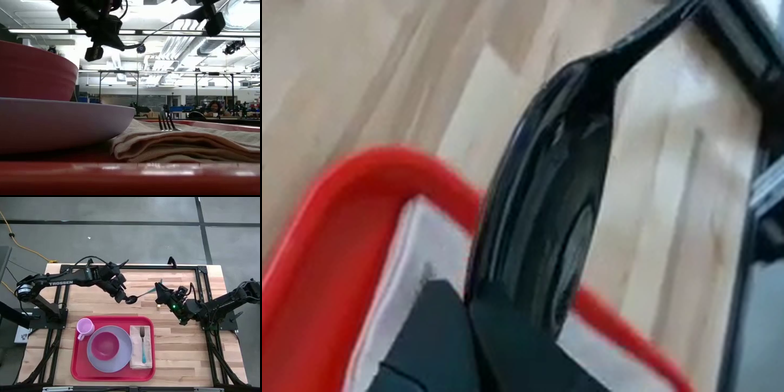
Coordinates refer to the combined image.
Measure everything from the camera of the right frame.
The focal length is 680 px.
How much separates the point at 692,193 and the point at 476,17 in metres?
0.252

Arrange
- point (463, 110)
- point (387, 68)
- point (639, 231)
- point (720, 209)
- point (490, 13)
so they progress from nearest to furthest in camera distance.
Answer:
point (387, 68), point (463, 110), point (490, 13), point (639, 231), point (720, 209)

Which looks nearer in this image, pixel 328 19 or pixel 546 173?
pixel 546 173

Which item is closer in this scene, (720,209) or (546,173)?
(546,173)

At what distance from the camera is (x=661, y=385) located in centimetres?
46.0

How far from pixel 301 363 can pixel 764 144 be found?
0.532m

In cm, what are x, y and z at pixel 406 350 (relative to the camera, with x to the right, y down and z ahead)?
(-1.4, 1.8, 8.0)

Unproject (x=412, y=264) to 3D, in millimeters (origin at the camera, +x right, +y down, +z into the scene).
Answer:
(-55, 33, 330)

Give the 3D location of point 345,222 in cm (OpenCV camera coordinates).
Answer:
(-8.6, 1.3, 31.9)

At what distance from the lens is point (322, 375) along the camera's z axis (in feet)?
0.976

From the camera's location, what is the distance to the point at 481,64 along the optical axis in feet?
1.369

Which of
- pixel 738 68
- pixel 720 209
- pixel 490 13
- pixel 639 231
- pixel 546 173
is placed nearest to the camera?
pixel 546 173

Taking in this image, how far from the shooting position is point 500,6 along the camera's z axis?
1.437 ft

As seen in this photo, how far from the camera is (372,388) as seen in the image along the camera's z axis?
70mm

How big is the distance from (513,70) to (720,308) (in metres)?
0.274

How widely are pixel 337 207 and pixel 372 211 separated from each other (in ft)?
0.087

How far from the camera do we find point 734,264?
60.9cm

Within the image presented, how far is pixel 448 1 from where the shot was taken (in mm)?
404

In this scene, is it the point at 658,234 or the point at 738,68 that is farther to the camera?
the point at 738,68

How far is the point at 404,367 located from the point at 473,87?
343 millimetres

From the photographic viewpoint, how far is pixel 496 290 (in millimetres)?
110

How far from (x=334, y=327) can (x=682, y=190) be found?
0.340 meters

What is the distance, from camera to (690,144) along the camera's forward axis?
0.590 metres
